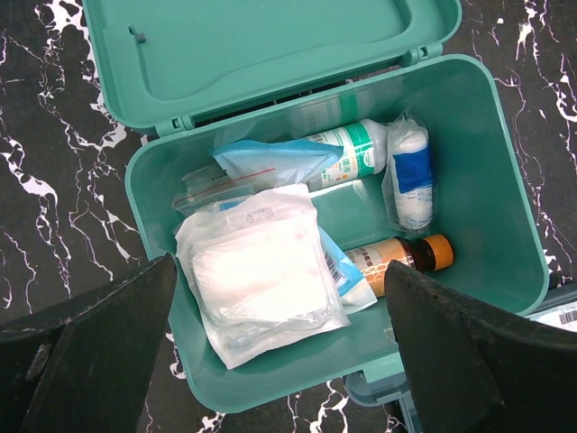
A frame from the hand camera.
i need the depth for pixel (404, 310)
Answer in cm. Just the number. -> 12.2
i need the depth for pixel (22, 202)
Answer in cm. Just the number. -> 30.7
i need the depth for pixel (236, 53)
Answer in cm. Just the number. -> 23.1
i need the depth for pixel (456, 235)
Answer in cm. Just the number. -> 28.2
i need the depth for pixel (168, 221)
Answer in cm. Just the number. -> 23.5
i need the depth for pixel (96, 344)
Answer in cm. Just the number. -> 8.7
